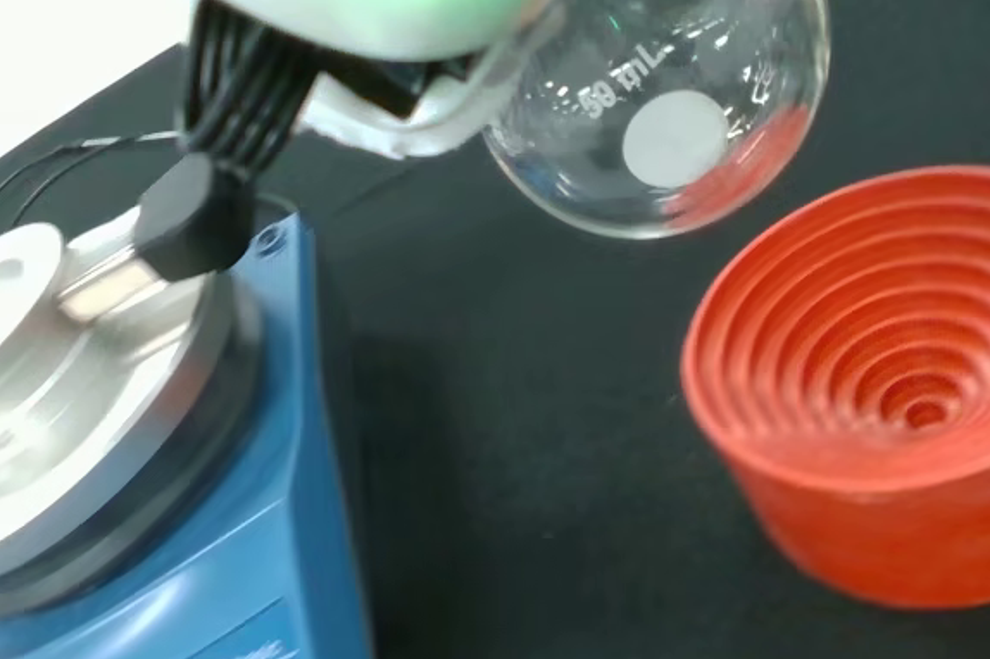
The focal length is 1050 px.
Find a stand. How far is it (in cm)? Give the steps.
Position in the image: (875, 383)
Edge pixels: (848, 187), (848, 594)
Span in pixels = 594 - 187 = 407 px
Actual span ~ 10.2 cm
Distance from the camera = focal length * actual span / span in pixels = 1050 * 10.2 / 407 = 26.3 cm
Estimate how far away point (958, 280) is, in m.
0.266
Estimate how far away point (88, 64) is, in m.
0.855
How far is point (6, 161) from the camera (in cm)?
80.7
